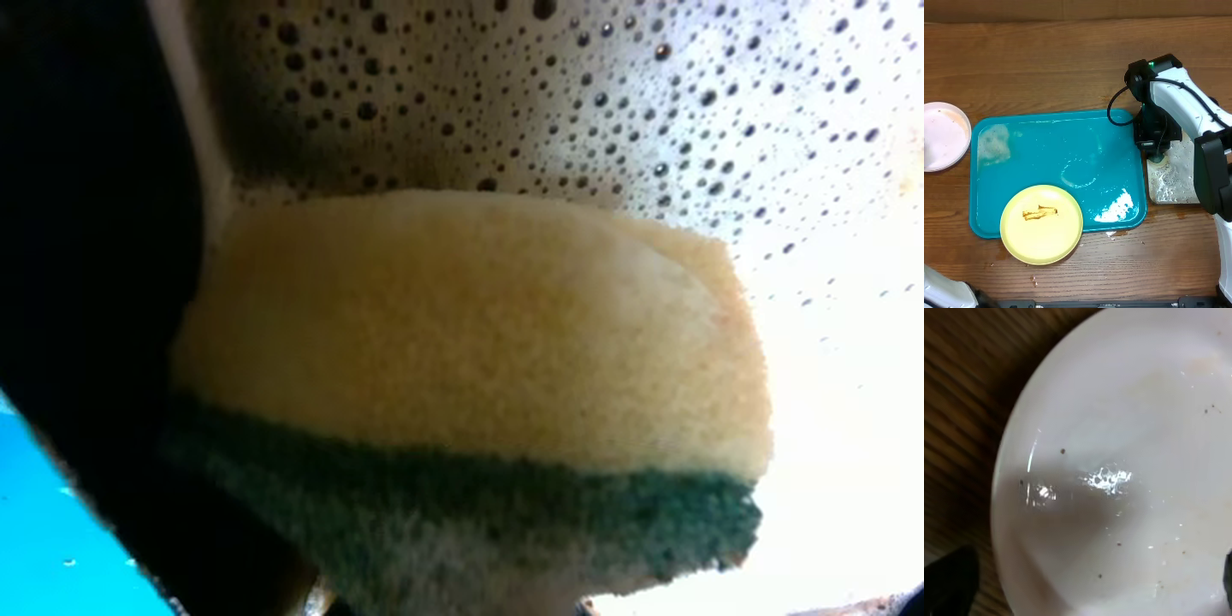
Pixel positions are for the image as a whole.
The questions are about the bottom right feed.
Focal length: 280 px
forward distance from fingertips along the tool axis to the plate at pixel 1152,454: 58 mm.
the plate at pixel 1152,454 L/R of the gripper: Right.
